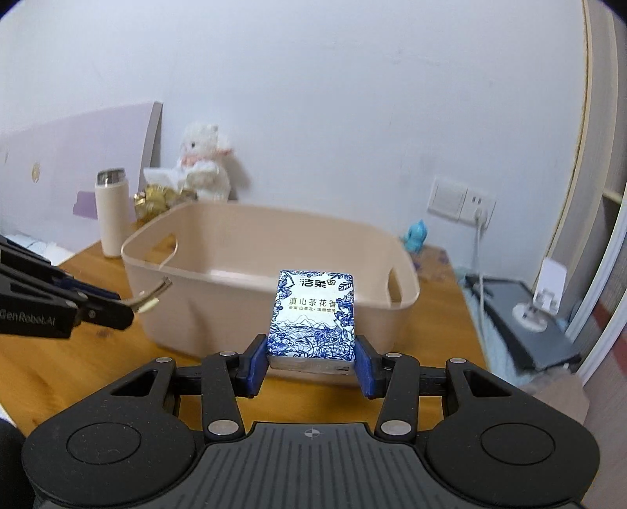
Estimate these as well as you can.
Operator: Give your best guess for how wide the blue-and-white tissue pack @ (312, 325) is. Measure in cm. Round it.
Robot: Around 4cm across.
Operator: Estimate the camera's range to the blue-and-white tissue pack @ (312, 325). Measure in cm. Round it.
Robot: The depth is 14cm.
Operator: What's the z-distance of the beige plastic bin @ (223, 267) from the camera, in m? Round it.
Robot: Maybe 0.44m.
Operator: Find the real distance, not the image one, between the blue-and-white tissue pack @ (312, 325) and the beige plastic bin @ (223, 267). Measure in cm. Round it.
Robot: They're about 34cm apart.
